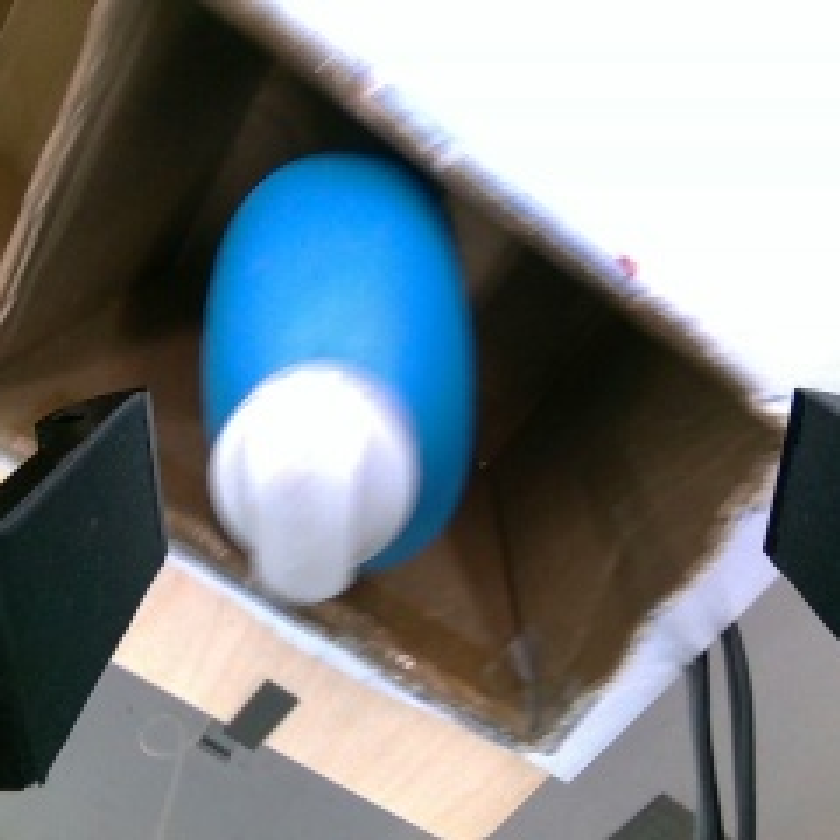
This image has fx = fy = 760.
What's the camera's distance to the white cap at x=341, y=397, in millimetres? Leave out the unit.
116
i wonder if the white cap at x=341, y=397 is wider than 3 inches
No
